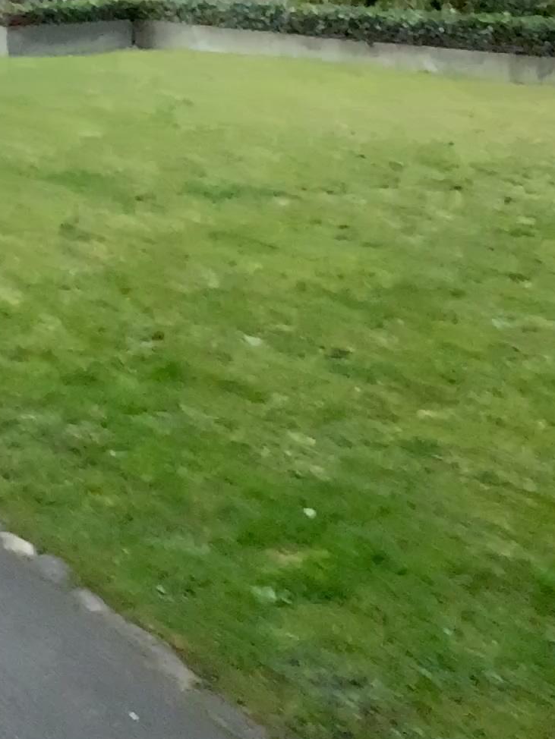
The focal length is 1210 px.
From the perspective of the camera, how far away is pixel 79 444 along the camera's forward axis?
12.3ft

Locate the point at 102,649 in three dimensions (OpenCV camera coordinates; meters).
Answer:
(-0.39, 0.62, 2.72)

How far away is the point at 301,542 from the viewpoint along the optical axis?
10.4 feet

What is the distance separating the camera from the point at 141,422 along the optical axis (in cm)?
389

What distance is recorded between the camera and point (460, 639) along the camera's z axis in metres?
2.72

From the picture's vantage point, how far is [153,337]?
15.3 ft

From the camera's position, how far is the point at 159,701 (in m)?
2.55

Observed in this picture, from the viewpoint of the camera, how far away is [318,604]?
9.44 feet

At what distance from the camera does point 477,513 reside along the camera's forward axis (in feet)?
10.7

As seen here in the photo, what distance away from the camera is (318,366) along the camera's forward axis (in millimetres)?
4342
